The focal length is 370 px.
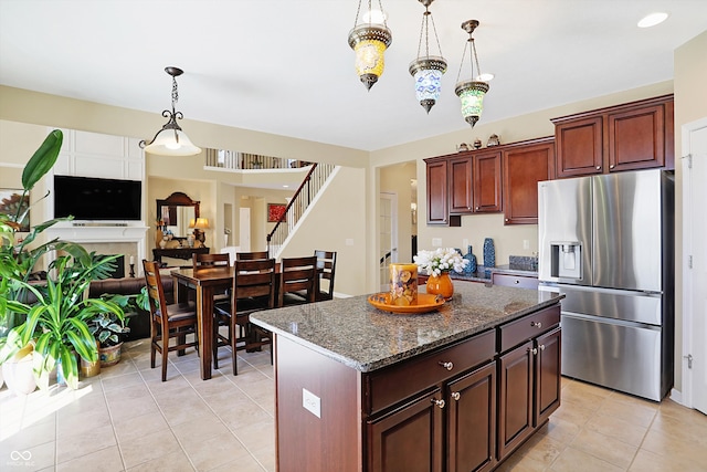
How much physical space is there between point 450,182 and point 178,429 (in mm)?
3878

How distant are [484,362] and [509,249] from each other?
3.14 metres

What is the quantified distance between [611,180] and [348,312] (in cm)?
254

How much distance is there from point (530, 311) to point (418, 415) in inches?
39.3

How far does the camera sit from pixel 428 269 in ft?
7.16

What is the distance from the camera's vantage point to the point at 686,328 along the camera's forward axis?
276 centimetres

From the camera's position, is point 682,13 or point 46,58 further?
point 46,58

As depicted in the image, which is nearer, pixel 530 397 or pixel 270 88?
pixel 530 397

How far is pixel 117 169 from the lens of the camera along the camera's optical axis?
7.00 m

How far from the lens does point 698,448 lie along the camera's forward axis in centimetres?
226

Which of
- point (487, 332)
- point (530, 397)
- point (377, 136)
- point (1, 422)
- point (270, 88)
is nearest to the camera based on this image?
point (487, 332)

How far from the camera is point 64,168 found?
6465 mm

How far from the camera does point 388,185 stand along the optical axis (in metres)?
7.02

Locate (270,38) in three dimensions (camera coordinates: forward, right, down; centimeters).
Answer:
(267, -61, -143)

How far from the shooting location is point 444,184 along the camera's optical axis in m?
4.82

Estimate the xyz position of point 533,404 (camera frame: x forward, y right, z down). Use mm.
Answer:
(2172, 1058, 990)

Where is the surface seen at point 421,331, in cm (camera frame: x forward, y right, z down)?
(159, 29, 41)

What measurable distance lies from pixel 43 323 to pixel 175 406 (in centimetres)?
123

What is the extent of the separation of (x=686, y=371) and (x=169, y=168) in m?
9.05

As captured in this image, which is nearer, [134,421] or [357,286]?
[134,421]

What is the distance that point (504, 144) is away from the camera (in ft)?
14.4

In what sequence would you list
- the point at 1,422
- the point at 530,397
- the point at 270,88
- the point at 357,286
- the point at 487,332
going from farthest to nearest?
the point at 357,286, the point at 270,88, the point at 1,422, the point at 530,397, the point at 487,332

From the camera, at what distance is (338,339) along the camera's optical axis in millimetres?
1464
